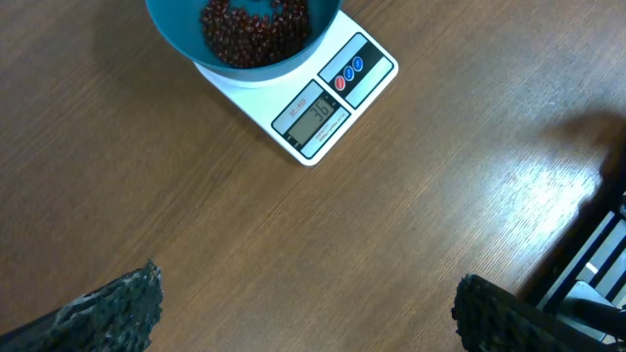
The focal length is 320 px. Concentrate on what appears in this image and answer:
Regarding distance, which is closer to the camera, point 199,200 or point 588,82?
point 199,200

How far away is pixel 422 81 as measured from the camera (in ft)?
1.182

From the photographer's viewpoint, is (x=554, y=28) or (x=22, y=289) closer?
(x=22, y=289)

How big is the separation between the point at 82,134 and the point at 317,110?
10.27 inches

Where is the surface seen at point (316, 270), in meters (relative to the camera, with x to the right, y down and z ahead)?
(0.003, 0.098, 0.333)

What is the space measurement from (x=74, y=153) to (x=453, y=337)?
0.450m

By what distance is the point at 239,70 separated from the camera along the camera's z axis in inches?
9.90

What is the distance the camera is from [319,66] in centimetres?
33.6

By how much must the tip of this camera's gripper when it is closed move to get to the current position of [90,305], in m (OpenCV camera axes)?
(-0.048, -0.006, -0.027)

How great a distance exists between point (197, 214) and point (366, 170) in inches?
7.39

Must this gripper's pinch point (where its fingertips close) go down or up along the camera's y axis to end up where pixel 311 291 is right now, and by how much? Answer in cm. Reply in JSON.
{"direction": "down", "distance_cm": 8.6}

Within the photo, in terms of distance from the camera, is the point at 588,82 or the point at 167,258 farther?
the point at 588,82

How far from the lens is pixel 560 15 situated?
373 millimetres

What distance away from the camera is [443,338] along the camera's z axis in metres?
0.326

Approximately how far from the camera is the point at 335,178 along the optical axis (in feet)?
1.131

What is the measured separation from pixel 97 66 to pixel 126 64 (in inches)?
1.32

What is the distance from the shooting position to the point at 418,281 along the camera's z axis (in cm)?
33.3

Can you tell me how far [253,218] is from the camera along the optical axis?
338 mm

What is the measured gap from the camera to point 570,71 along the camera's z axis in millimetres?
365

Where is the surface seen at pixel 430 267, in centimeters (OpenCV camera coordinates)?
(12.4, 9.6, 33.5)

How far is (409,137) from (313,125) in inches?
4.26

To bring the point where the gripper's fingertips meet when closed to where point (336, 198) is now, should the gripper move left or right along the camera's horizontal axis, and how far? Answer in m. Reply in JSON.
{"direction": "right", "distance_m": 0.026}

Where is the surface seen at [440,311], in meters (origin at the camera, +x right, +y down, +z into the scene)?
(0.132, 0.141, 0.329)

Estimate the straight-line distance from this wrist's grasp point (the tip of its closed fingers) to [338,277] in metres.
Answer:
0.249

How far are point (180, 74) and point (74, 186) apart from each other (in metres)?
0.167
